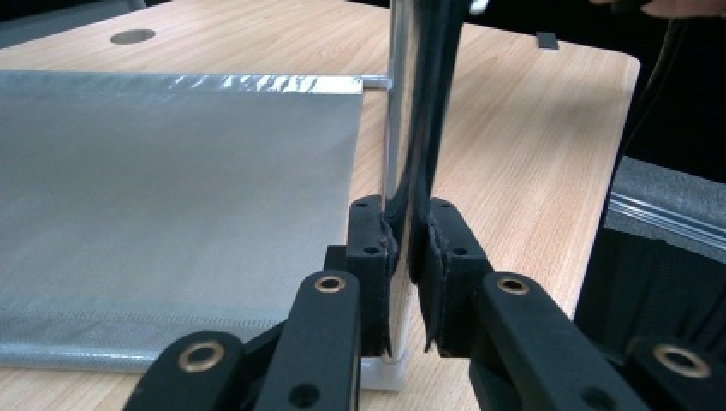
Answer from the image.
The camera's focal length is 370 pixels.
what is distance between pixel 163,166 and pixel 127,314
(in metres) 0.116 meters
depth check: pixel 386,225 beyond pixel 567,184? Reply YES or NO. NO
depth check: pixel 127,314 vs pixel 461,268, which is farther pixel 127,314
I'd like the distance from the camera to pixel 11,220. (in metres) 0.220 meters
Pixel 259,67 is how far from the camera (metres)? 0.374 meters
